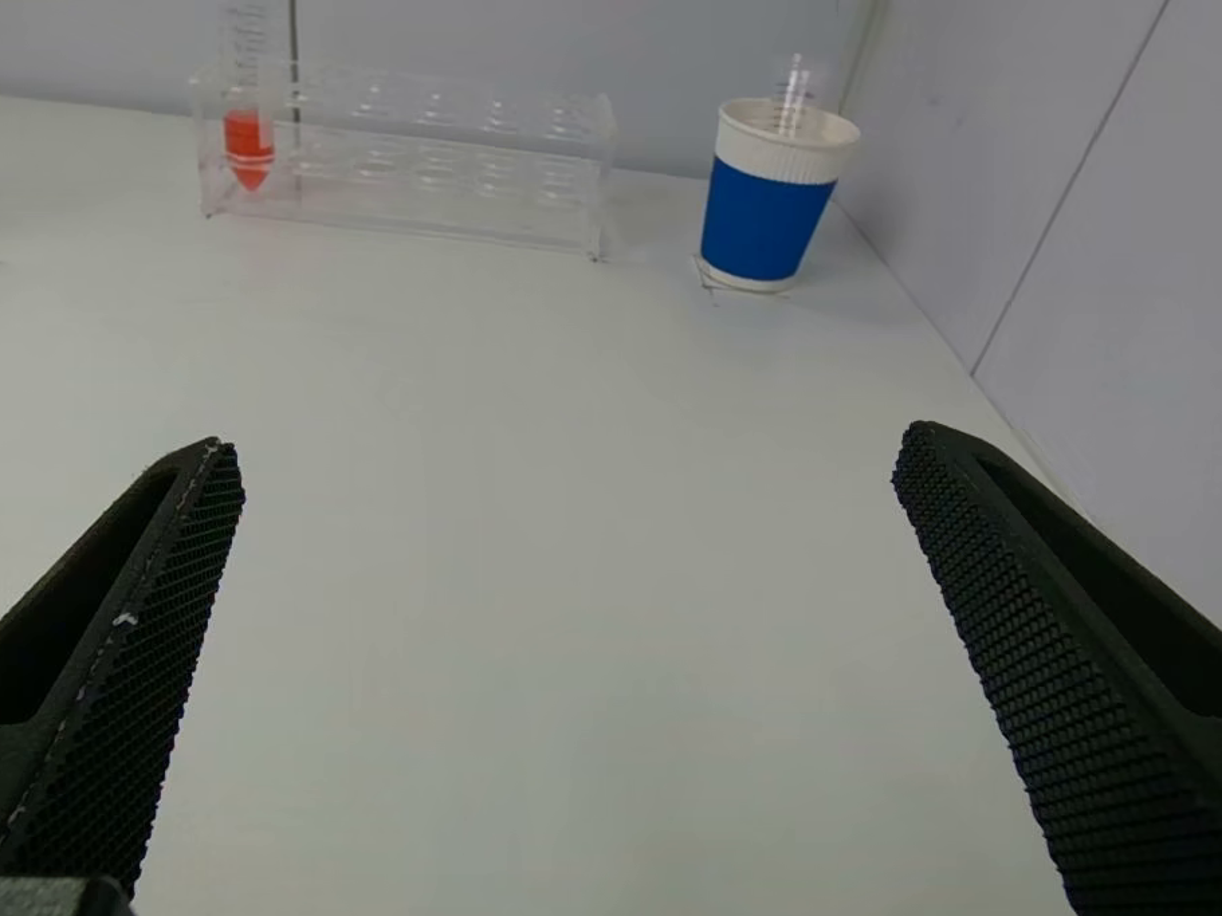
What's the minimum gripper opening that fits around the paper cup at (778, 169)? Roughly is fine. 6 cm
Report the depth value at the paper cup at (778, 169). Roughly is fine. 46 cm
